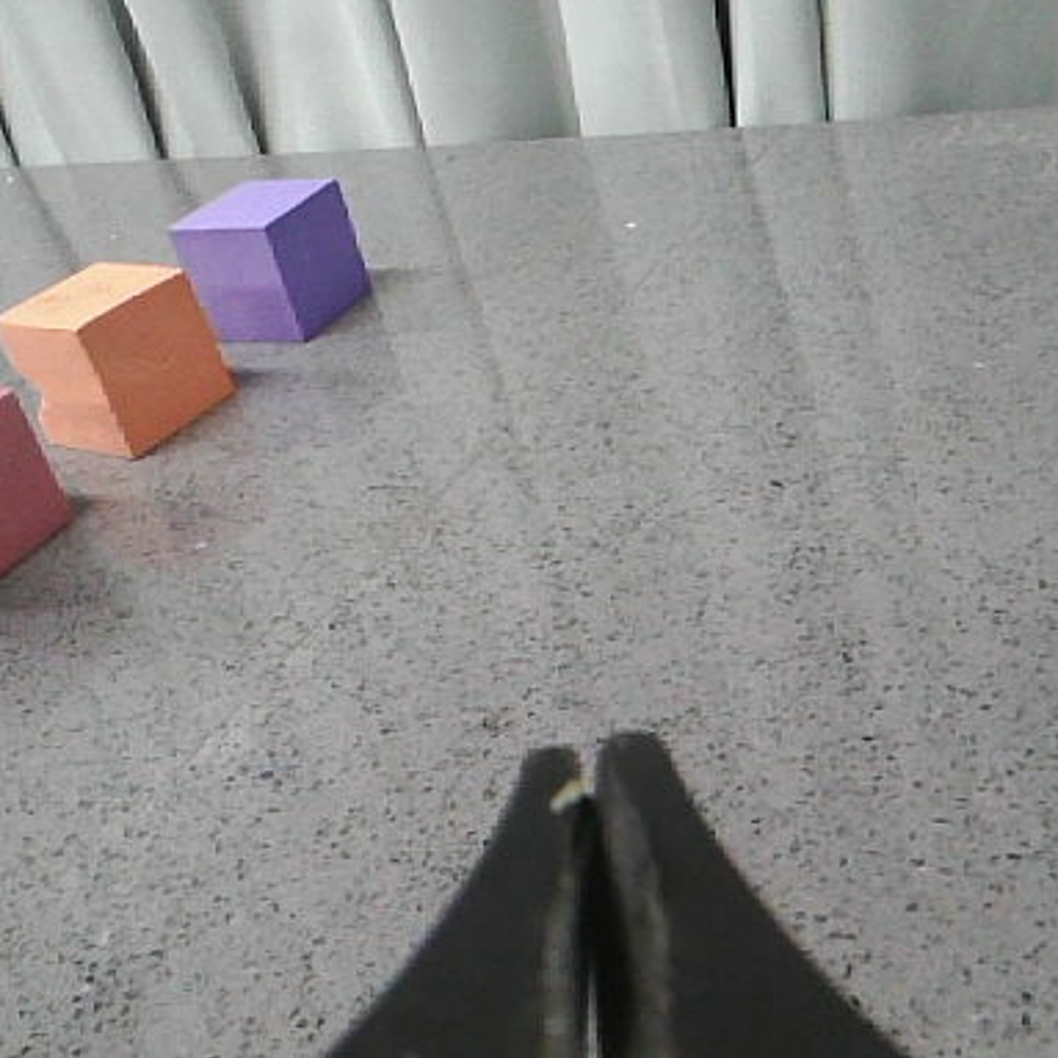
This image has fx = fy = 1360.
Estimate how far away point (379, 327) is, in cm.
64.1
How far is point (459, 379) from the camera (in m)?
0.573
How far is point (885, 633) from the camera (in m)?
0.377
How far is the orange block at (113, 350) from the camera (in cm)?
59.3
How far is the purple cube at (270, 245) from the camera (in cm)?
68.0
